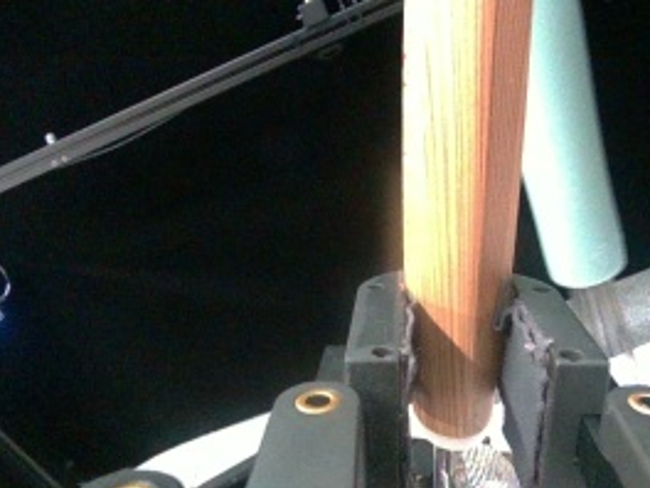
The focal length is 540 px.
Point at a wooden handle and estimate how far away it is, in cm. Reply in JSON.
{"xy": [464, 72], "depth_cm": 8.5}
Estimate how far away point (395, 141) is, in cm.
108.2
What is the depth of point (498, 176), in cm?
9.1
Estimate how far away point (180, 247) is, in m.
1.132
